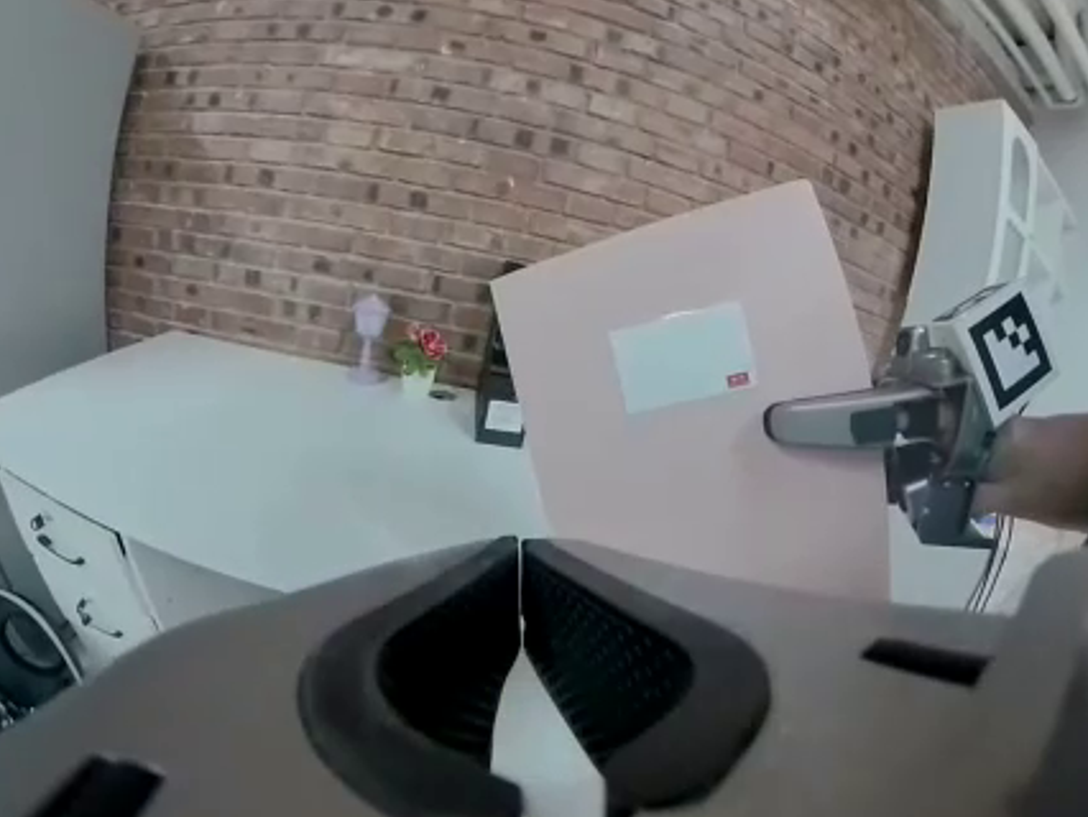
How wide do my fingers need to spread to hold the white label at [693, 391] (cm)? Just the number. 6
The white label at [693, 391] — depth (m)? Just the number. 0.23
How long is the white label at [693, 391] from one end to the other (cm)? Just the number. 9
